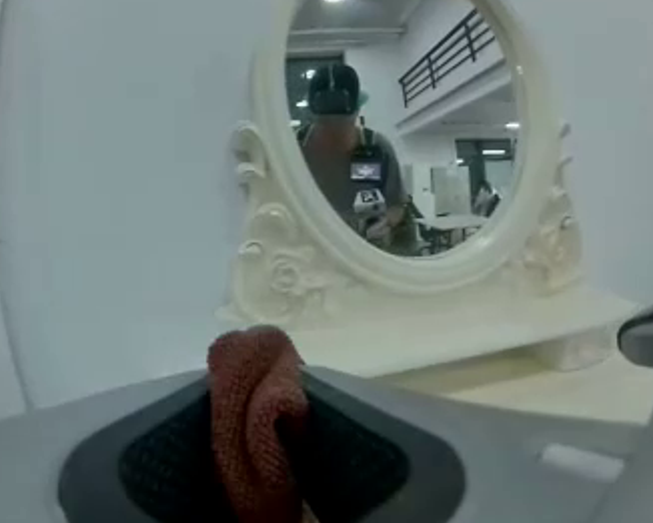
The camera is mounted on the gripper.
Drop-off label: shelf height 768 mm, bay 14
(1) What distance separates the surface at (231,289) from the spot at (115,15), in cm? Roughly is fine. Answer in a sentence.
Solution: It comes to 56 cm.
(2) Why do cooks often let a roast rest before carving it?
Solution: Resting helps the meat hold on to its juices when it is cut.
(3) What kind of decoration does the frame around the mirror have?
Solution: It has raised, carved-looking scrolls and floral swirls.
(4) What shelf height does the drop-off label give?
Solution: 768 mm
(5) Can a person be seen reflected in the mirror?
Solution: Yes, a person wearing something dark on their head is reflected in it.
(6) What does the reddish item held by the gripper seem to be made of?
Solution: It seems to be made of a soft, textured fabric.
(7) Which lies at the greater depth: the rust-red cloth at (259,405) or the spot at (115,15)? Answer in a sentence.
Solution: The spot at (115,15) is the more distant one.
